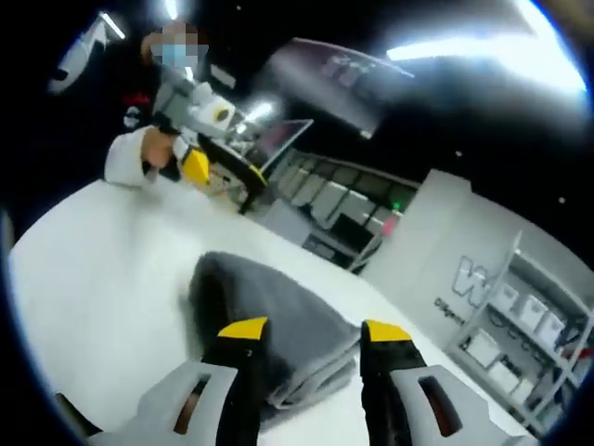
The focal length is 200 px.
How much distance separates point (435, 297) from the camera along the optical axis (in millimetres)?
2069

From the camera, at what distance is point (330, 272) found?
74.1 cm

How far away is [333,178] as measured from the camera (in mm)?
4999

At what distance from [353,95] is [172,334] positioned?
71.0 cm

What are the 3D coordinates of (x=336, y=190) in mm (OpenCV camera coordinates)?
(668, -1009, 4793)

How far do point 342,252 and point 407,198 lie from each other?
1.92m

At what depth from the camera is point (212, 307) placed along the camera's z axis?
0.513ft

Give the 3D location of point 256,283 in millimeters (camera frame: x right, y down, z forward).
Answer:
(-46, 45, 162)

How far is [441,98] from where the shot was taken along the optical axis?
58.95 inches

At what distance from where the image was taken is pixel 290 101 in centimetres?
58.3

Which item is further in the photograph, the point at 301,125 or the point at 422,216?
the point at 422,216

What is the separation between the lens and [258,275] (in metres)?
0.17

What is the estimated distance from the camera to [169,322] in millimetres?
131

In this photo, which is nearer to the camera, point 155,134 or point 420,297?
point 155,134

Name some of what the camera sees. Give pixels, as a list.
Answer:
- towel [270, 307]

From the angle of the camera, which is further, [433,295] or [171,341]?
[433,295]

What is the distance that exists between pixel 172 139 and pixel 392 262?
9.063 feet

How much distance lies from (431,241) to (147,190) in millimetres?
2825
